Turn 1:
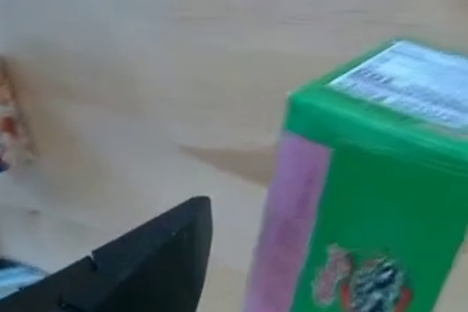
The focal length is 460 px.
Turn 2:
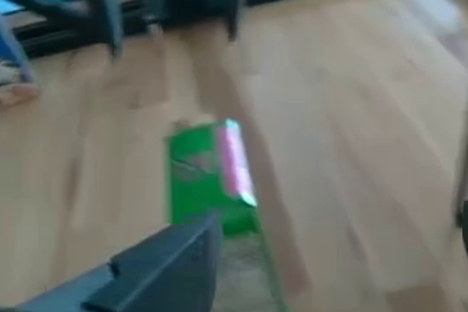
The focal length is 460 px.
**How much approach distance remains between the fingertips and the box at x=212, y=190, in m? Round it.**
about 0.10 meters

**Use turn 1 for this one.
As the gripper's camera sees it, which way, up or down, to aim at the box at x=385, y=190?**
up

